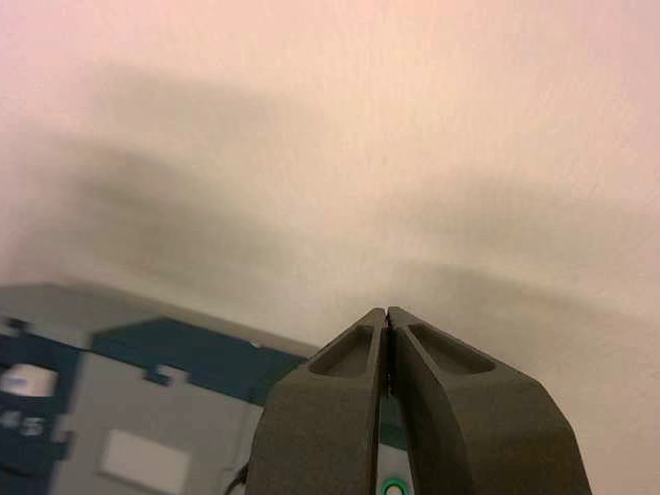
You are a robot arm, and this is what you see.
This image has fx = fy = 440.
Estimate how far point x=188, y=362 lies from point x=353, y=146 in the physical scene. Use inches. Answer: 6.7 inches.
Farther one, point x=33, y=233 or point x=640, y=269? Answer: Point x=33, y=233.
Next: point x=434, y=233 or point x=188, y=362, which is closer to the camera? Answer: Point x=188, y=362.
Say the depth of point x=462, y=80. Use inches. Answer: 11.3 inches.
